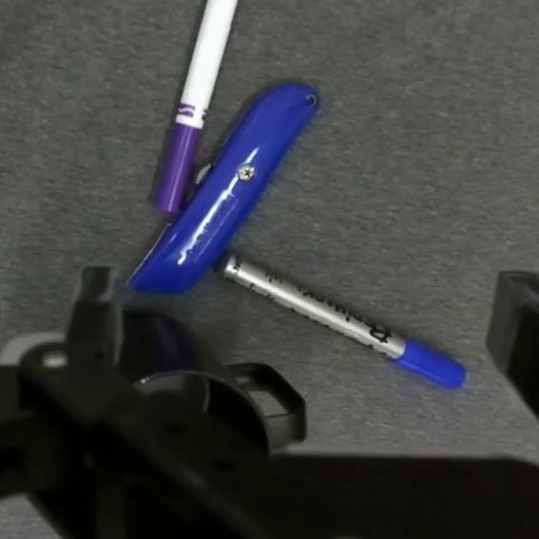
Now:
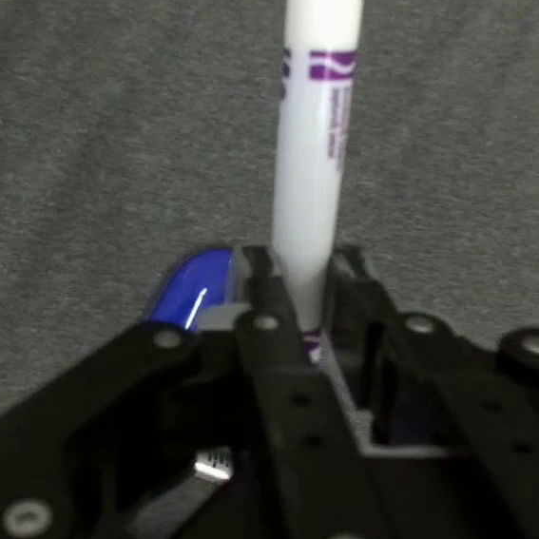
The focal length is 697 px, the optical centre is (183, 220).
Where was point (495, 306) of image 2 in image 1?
[524, 173]
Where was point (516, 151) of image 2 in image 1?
out of view
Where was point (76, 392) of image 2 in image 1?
on the gripper
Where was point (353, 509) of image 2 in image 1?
on the gripper
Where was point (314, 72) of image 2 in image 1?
moved
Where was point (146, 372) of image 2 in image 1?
on the gripper
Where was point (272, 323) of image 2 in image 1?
on the gripper
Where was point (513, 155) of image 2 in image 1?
out of view
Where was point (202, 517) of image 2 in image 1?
on the gripper
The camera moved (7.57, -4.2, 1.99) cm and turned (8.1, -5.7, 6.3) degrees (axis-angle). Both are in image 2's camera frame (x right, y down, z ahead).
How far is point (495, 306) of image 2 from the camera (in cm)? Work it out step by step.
In image 1: (524, 173)
Lens distortion: small
Corrected for the turn = (524, 173) rotated by (-8.1, 5.7, -6.3) degrees = (611, 229)
Disparity in x = 611 − 495 = 116 px
Pixels from centre = 611 − 183 = 428 px
Depth = (focal length × move right − pixels from centre × move ahead) ÷ disparity = (697 × 7.57 − 428 × 1.99) ÷ 116 = (5276.29 − 851.72) ÷ 116 = 4424.57 ÷ 116 = 38.1 cm
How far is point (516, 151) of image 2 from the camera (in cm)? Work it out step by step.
In image 1: out of view, so can't triangulate
Estimated depth ≈ 38.5 cm
